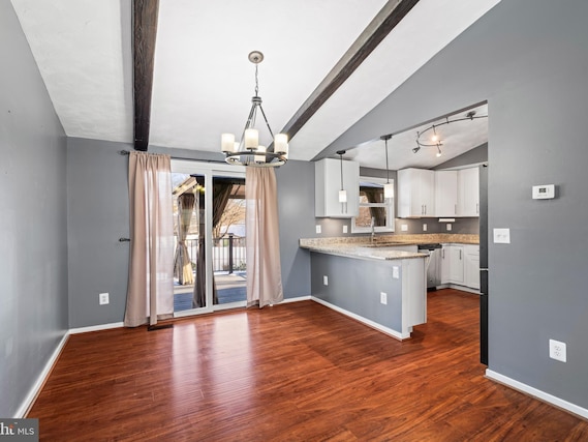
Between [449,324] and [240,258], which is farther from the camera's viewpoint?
[240,258]

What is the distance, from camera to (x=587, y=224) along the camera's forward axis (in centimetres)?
188

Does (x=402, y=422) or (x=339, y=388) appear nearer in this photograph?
(x=402, y=422)

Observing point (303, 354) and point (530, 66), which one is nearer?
point (530, 66)

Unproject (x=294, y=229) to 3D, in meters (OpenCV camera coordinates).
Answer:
(0.01, 0.14, 4.77)

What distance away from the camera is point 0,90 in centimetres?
170

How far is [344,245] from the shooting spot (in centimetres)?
501

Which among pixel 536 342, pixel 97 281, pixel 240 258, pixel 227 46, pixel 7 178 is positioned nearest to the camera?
pixel 7 178

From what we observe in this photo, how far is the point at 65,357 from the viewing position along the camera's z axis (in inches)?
113

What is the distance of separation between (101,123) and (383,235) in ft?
16.0

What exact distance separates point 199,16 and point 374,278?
3160 mm

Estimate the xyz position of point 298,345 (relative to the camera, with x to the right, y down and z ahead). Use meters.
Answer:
(0.05, 1.33, 3.08)

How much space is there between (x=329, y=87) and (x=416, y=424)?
299cm

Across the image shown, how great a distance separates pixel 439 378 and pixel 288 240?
2.85 metres

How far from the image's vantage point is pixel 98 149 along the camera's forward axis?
3.60 meters

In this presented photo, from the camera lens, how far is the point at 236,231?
14.7ft

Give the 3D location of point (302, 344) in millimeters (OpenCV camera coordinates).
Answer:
(93, 1328, 3113)

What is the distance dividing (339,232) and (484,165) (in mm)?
2841

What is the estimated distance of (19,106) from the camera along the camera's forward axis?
6.47 feet

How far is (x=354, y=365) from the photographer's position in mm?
2626

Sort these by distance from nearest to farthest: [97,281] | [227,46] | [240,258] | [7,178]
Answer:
[7,178] → [227,46] → [97,281] → [240,258]

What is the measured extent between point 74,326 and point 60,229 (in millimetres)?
1242

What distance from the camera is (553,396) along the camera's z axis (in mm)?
2030
